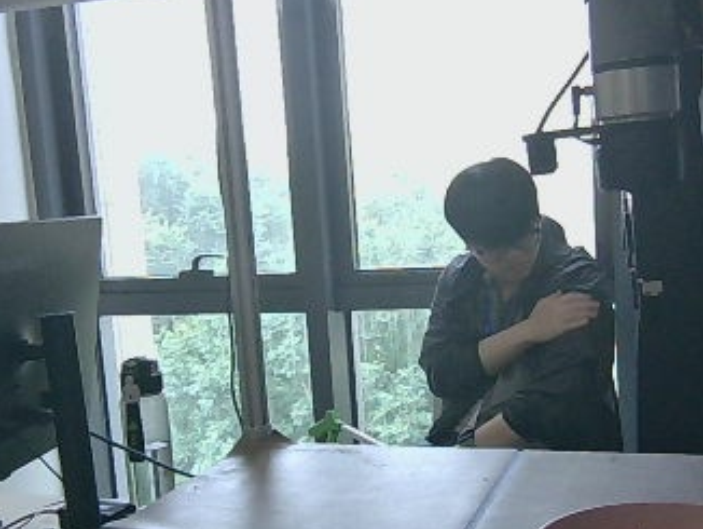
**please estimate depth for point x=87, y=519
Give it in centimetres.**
Estimated at 125.0 centimetres.

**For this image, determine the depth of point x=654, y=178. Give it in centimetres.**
It's roughly 84.3 centimetres from the lens.

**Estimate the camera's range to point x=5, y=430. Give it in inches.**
Approximately 48.6 inches.

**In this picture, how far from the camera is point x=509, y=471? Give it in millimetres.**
1244 millimetres.

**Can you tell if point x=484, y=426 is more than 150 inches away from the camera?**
No.

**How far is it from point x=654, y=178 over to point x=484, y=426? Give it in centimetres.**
That's roughly 122.4 centimetres.

